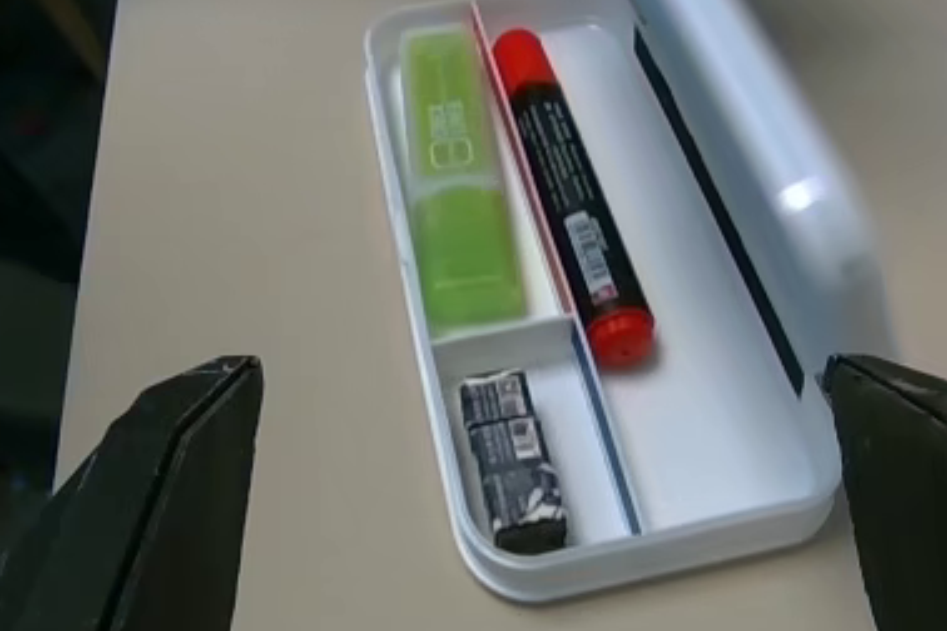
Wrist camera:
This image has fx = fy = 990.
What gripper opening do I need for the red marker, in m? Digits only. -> 0.016
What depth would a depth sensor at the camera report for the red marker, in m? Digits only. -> 0.242
